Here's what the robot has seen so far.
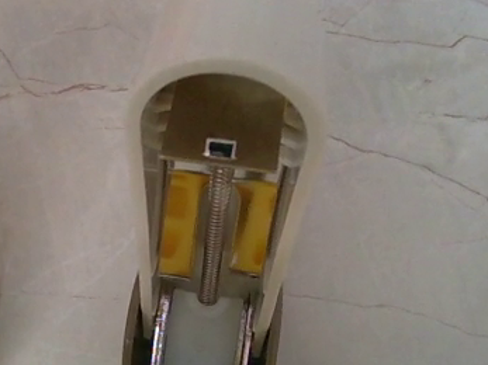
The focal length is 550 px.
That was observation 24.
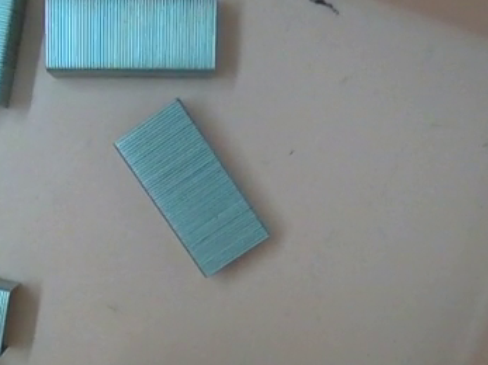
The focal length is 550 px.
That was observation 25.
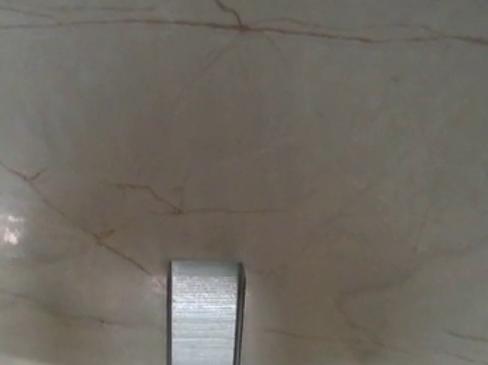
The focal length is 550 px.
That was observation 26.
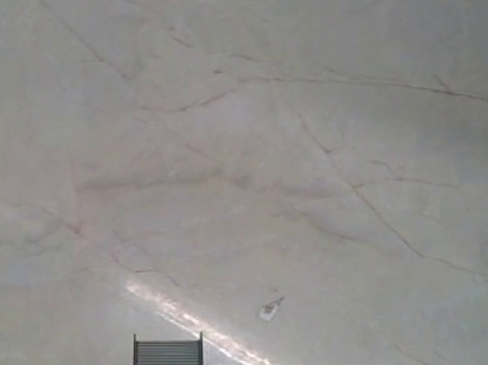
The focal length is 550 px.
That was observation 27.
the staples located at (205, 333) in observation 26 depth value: 98 millimeters
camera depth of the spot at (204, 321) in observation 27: 211 millimeters
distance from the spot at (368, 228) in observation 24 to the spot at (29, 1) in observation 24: 93 millimeters
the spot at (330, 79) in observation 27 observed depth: 194 millimeters
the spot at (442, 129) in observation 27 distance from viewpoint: 183 millimeters
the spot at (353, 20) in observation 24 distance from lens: 130 millimeters
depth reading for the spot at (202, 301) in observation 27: 212 millimeters
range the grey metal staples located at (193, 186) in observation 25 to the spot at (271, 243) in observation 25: 18 millimeters
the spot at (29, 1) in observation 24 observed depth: 129 millimeters
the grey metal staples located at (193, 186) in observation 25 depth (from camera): 88 millimeters
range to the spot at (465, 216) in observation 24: 124 millimeters
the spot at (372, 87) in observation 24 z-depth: 128 millimeters
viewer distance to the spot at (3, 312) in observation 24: 117 millimeters
